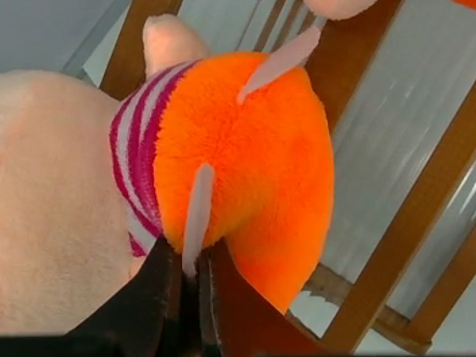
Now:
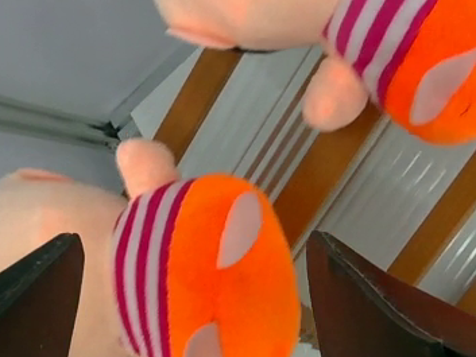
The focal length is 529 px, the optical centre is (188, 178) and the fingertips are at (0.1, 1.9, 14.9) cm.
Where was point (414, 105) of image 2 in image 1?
out of view
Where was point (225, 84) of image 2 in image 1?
[182, 2]
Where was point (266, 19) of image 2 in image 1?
out of view
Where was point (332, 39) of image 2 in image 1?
out of view
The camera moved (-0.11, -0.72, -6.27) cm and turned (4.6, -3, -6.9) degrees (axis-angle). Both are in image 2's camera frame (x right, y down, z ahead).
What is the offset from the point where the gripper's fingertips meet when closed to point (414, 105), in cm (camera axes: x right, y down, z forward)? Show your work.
Match in image 1: out of view, so can't triangulate
Depth ≈ 17.2 cm
Right of the camera = (x − centre x) × depth / focal length = (414 − 188) × 17.2 / 529 = 7.3 cm
Down from the camera = (y − centre y) × depth / focal length = (105 − 178) × 17.2 / 529 = -2.4 cm
Offset = (right, down, depth) − fingertips = (7.3, -2.4, 17.2) − (0.1, 1.9, 14.9) = (7.2, -4.3, 2.3) cm
Between the fingers? no
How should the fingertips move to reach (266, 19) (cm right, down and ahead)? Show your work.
Match in image 1: out of view, so can't triangulate
Depth ≈ 19.7 cm
Right of the camera = (x − centre x) × depth / focal length = (266 − 188) × 19.7 / 529 = 2.9 cm
Down from the camera = (y − centre y) × depth / focal length = (19 − 178) × 19.7 / 529 = -5.9 cm
Offset = (right, down, depth) − fingertips = (2.9, -5.9, 19.7) − (0.1, 1.9, 14.9) = (2.8, -7.8, 4.8) cm
Between the fingers? no
